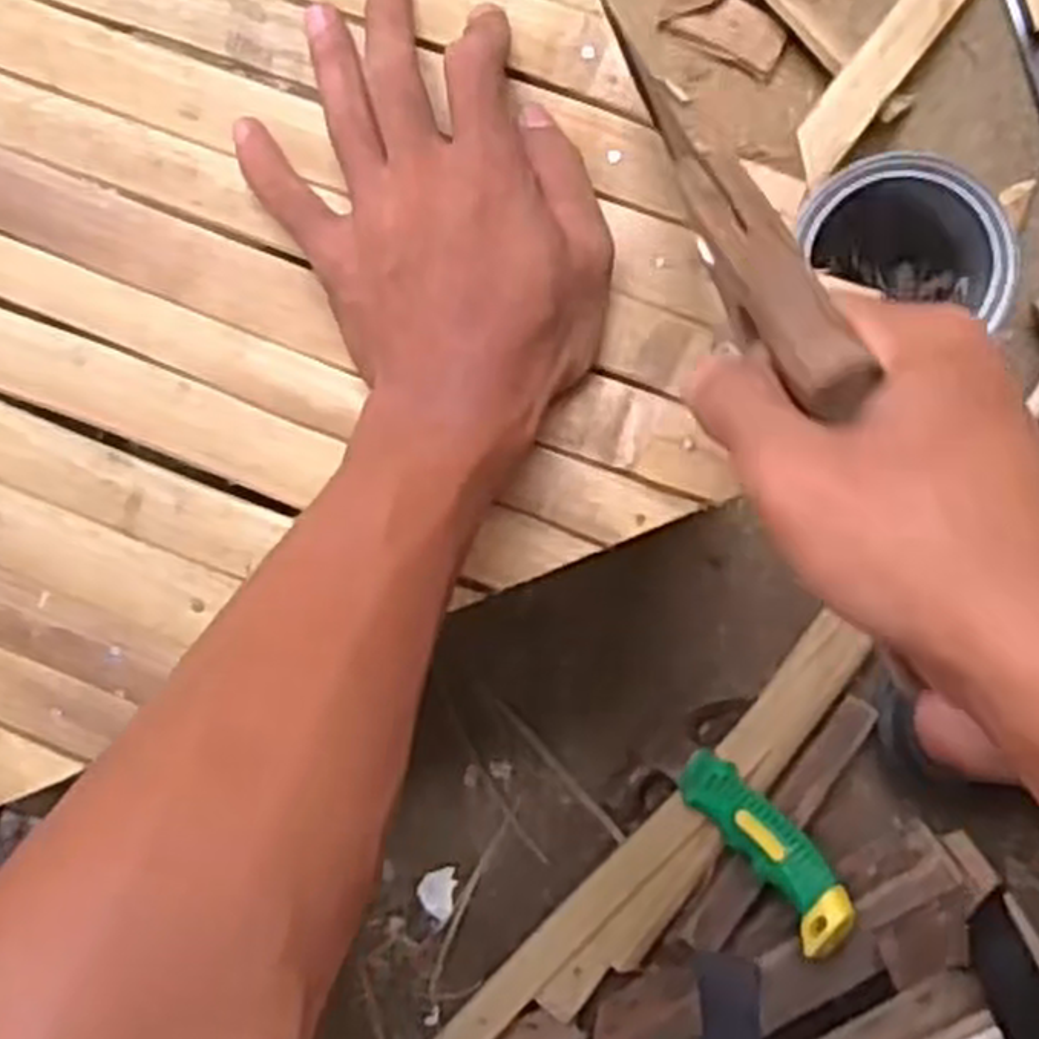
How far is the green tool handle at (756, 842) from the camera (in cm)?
65.4
